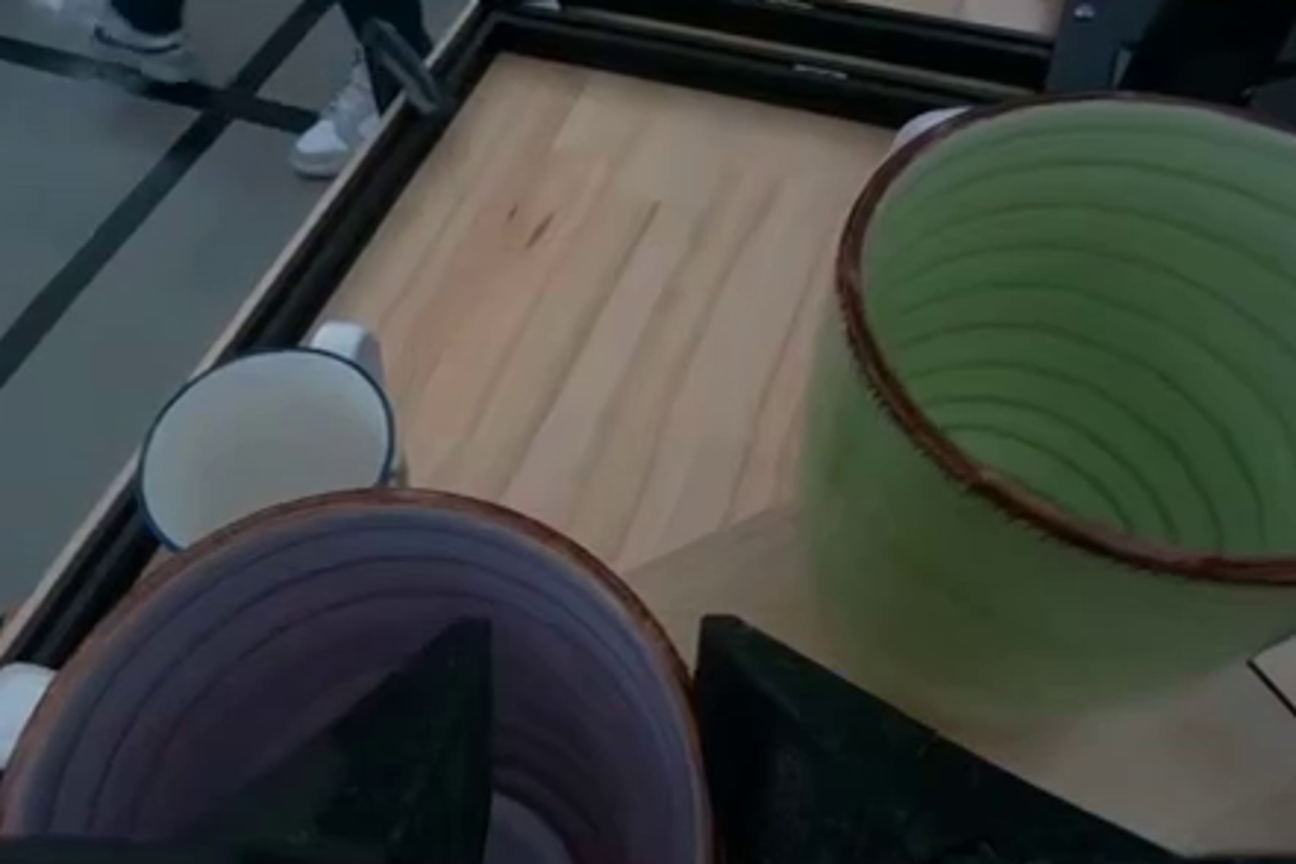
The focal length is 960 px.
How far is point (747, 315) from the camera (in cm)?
45.6
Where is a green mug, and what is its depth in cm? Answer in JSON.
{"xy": [1135, 430], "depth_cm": 17.7}
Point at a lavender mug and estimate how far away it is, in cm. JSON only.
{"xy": [265, 627], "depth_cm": 13.5}
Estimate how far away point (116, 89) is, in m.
2.129
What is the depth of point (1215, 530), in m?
0.167
